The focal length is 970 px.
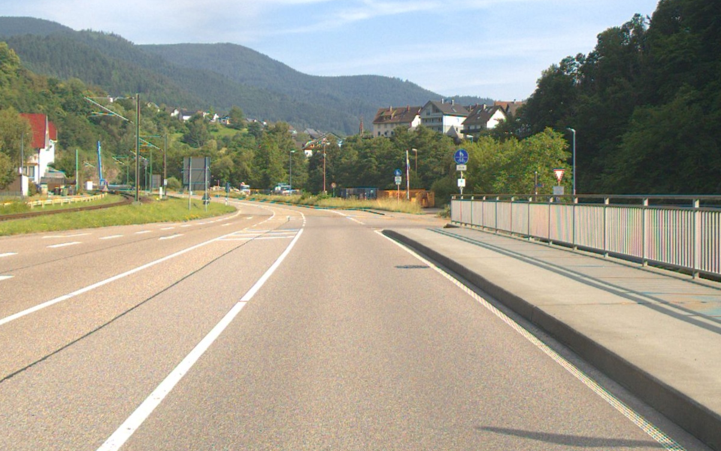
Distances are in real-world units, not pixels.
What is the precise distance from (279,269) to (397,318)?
7815 millimetres

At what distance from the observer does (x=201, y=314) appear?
1205 centimetres

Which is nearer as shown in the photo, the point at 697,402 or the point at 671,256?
the point at 697,402

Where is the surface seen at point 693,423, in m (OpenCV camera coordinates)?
(2.16, 1.22, 6.30)

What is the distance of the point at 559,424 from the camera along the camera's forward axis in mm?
6405

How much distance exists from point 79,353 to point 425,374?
10.8ft

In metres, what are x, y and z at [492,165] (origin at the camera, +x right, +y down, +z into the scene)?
(10.51, -4.59, 76.64)

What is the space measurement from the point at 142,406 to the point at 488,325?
524 cm

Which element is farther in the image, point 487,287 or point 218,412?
point 487,287

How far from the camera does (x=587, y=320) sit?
10140mm

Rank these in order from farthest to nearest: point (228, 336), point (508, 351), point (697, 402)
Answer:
point (228, 336) > point (508, 351) > point (697, 402)

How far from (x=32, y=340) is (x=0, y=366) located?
138 centimetres

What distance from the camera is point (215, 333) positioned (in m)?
10.3

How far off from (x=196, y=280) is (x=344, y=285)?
105 inches

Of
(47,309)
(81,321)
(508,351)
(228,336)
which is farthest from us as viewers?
(47,309)

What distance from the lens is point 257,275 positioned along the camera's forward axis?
58.4 feet

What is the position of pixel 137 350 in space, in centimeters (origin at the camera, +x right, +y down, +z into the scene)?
(-210, 112, 921)

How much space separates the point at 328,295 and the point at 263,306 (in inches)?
67.4

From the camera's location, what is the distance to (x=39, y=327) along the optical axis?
1062 centimetres

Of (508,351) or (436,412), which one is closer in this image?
(436,412)

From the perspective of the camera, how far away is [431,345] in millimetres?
9700

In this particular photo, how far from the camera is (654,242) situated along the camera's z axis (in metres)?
16.5

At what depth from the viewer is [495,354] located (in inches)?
359
